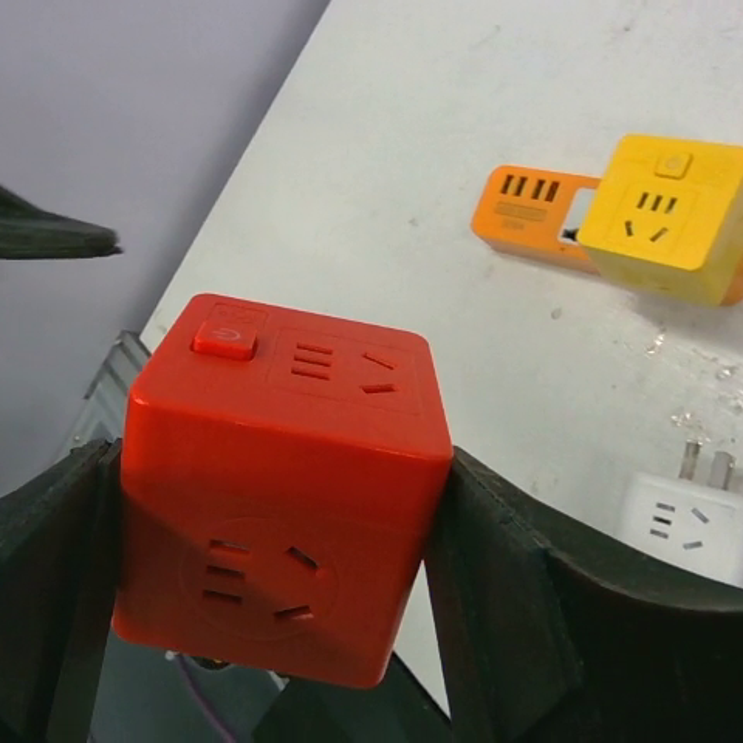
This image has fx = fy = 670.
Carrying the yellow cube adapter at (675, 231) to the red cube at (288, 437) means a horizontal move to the left in the frame.
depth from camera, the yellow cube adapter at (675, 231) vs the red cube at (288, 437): farther
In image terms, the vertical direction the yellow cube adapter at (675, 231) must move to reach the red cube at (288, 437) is down.
